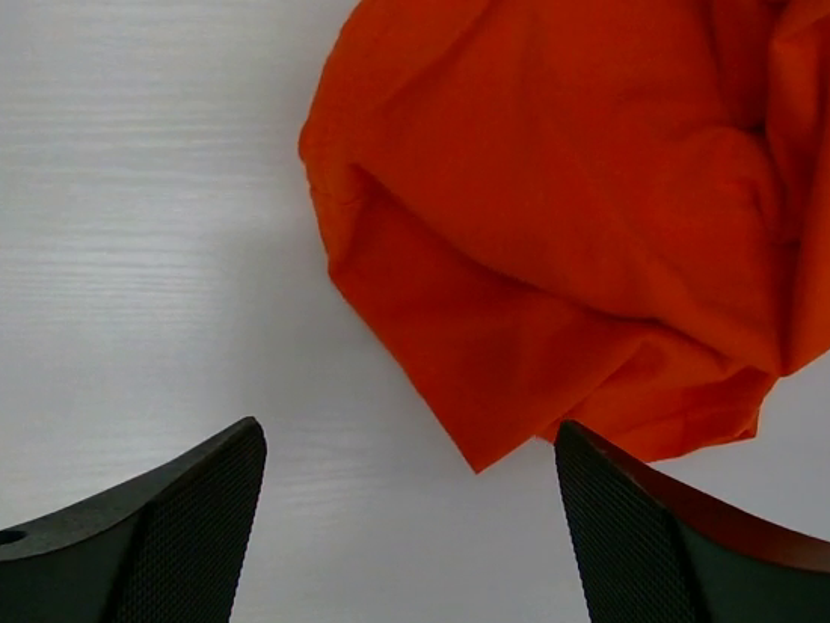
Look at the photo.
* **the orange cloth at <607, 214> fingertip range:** 12.0 cm.
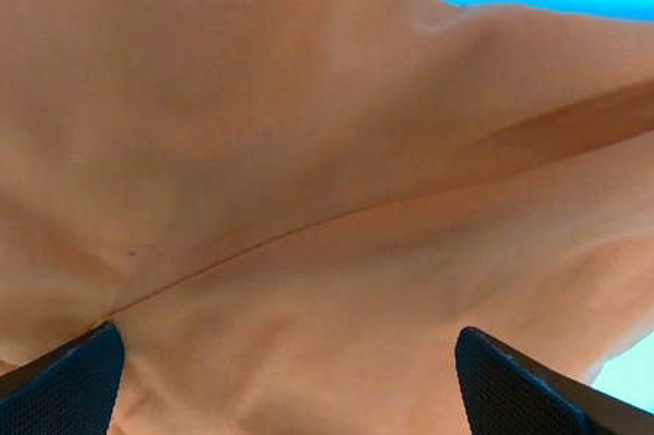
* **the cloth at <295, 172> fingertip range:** 4.3 cm.
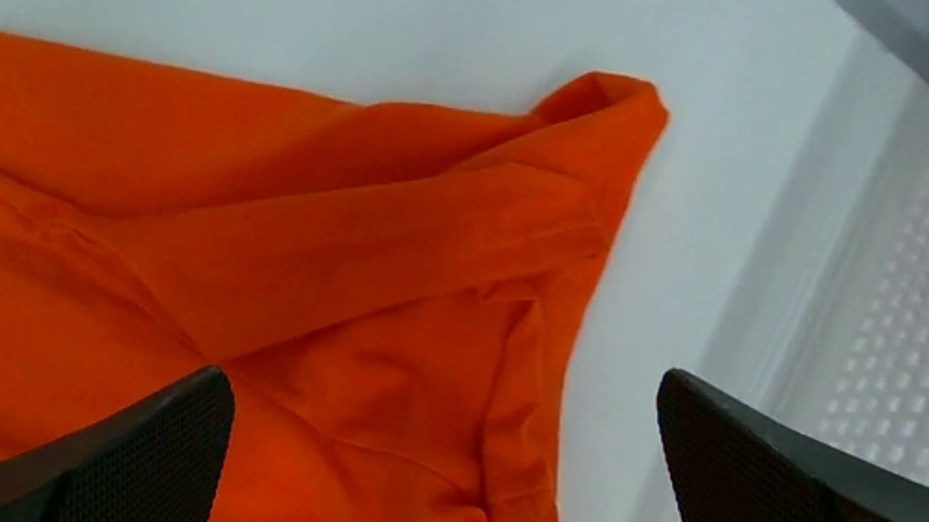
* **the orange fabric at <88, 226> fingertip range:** 15.7 cm.
